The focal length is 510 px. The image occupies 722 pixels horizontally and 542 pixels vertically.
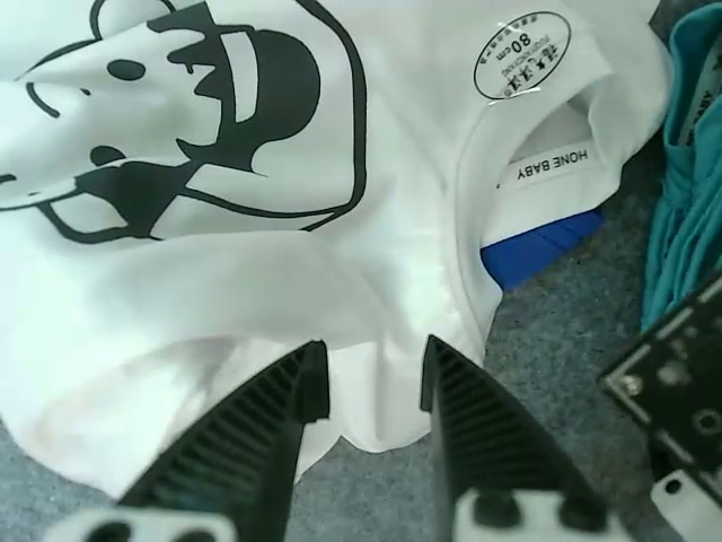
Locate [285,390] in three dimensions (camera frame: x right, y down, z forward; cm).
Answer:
(-1.6, 2.5, 10.9)

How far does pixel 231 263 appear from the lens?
13.2 cm

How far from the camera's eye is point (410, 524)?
248 millimetres

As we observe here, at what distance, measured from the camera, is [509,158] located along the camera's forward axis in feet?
0.606

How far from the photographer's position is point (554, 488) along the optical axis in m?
0.083

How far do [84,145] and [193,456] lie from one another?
0.354 feet

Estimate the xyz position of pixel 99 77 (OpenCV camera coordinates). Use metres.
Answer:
(-0.081, -0.061, 0.160)

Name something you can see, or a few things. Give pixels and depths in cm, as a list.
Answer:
- blue garment (542,242): 19.5 cm
- circuit board (677,374): 10.5 cm

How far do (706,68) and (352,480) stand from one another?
221mm

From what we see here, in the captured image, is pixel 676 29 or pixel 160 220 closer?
pixel 160 220

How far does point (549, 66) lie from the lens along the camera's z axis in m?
0.163

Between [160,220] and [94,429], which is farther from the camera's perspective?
[160,220]

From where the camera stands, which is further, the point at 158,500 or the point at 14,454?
the point at 14,454

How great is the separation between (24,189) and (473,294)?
14.3 centimetres

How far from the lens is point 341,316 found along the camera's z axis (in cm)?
15.6

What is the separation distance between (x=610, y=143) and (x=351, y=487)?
0.185 meters

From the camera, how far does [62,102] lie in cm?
15.3

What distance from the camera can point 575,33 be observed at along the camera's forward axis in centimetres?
15.9
